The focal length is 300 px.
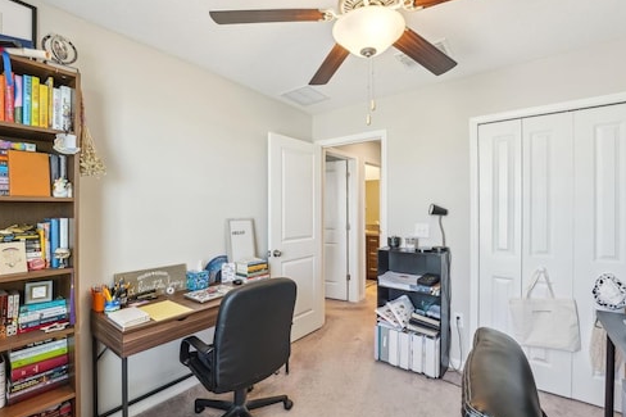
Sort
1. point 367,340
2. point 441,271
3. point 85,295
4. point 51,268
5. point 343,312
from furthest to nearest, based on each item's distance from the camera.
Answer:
point 343,312, point 367,340, point 441,271, point 85,295, point 51,268

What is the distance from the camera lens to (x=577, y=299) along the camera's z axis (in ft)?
6.92

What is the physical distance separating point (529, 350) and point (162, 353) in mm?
2730

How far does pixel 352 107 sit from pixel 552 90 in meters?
1.72

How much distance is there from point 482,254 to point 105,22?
313 centimetres

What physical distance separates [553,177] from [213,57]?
2.68 metres

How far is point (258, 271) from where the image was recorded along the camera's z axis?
8.69ft

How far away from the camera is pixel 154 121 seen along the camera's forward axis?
2.20 metres

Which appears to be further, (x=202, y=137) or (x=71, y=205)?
(x=202, y=137)

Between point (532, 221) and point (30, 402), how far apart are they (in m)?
3.22

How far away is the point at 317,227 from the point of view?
3.40 m

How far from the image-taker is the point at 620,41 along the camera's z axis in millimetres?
1919

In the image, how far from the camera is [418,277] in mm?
2622

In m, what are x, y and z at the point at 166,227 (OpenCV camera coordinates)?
(-1.08, 0.14, 2.28)

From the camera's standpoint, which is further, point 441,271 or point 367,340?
point 367,340

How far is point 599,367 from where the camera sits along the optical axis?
203 cm

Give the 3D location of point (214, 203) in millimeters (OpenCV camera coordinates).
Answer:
(-826, -46, 2604)

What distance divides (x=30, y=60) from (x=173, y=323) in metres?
1.49

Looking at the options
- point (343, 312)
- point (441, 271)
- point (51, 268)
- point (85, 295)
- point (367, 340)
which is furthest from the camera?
point (343, 312)

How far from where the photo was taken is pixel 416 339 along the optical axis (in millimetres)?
2487

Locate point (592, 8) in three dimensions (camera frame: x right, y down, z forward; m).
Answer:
(1.56, -1.11, 1.62)

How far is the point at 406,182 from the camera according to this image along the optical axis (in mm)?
2849

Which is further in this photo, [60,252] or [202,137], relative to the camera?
[202,137]
